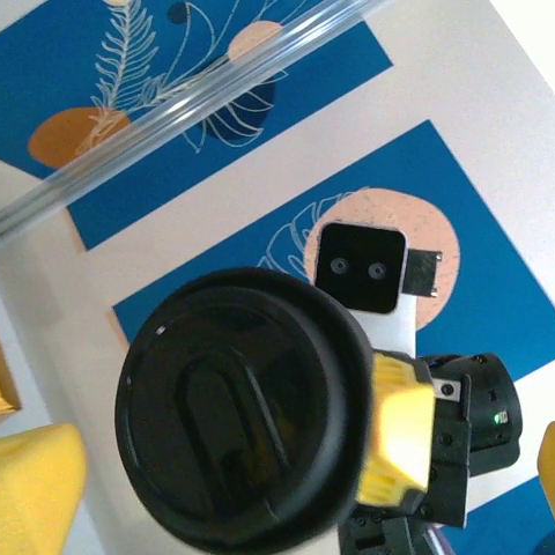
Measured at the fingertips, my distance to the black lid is 0.033 meters.
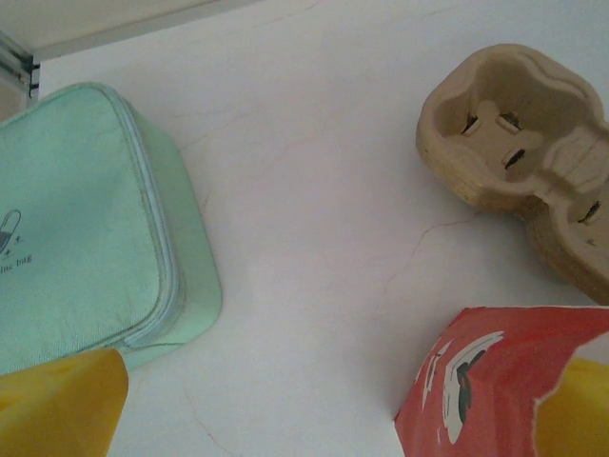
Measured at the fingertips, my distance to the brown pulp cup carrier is 0.280 meters.
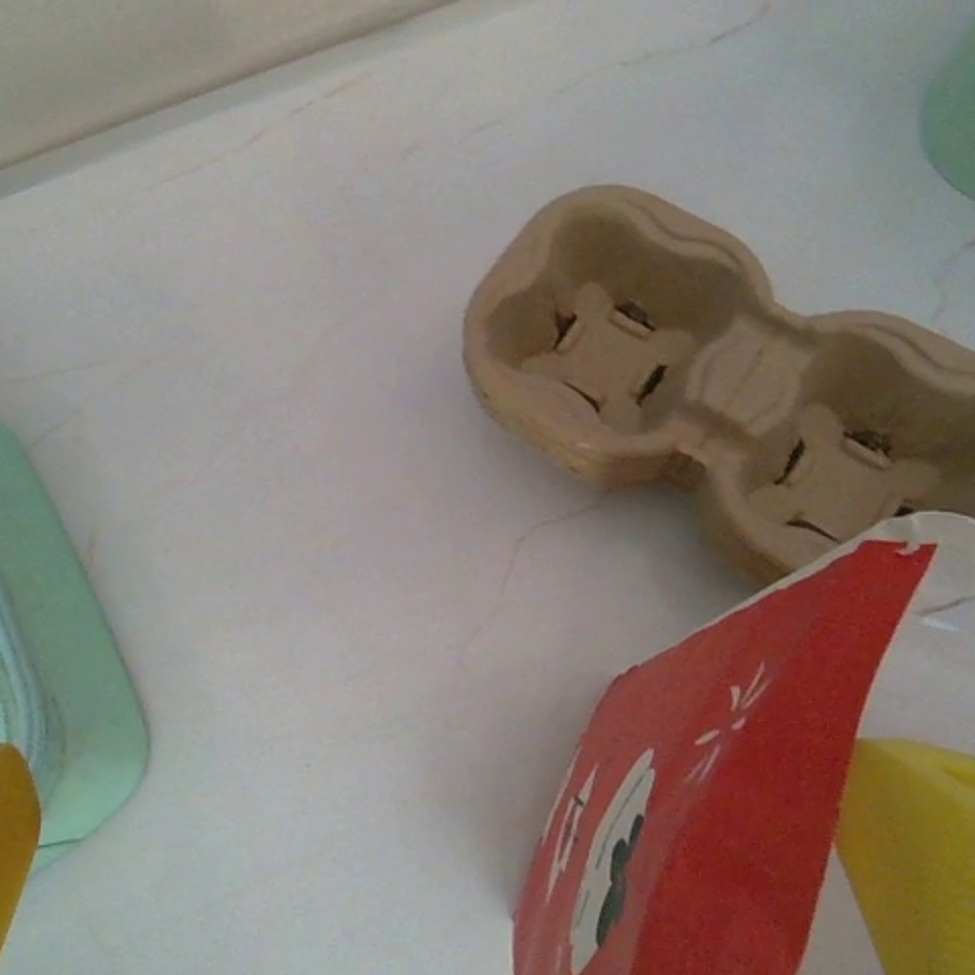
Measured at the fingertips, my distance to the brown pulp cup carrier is 0.284 meters.
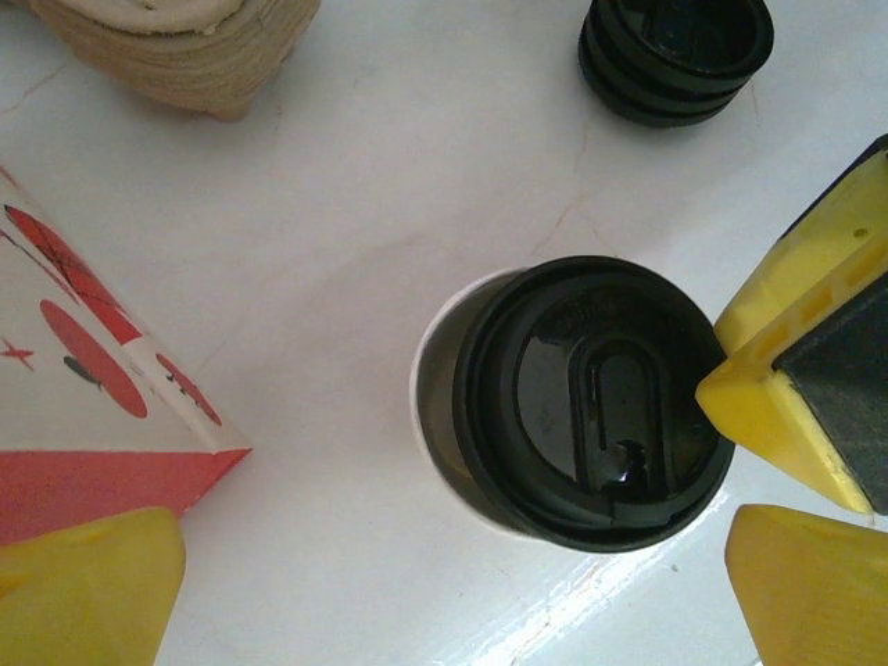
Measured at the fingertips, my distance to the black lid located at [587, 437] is 0.068 meters.
